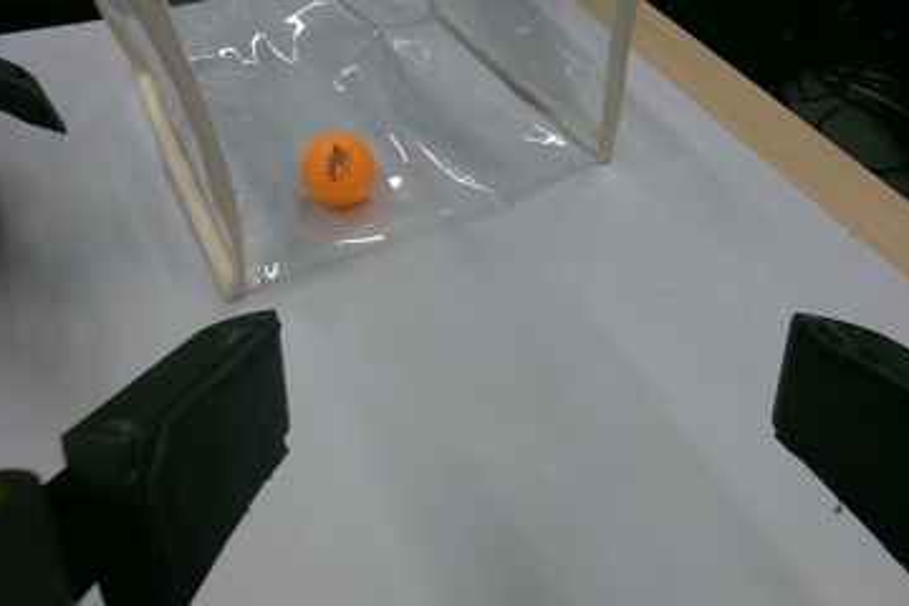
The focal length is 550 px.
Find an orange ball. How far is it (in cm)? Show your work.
Position in the image: (337, 167)
Opposite edges: (338, 132), (338, 208)
Apparent size = 208 - 132 = 76 px
True size ~ 4.0 cm
Depth = focal length * true size / apparent size = 550 * 4.0 / 76 = 28.9 cm
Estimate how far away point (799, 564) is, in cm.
22.9
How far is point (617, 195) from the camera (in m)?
0.343
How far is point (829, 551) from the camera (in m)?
0.233
